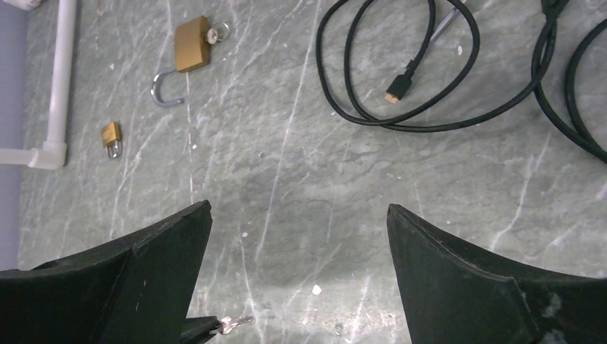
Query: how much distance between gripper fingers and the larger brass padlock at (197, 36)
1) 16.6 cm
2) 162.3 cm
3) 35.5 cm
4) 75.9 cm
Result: 3
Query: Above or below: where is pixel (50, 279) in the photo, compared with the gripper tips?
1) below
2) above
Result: 1
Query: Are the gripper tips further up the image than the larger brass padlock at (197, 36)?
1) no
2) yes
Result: 1
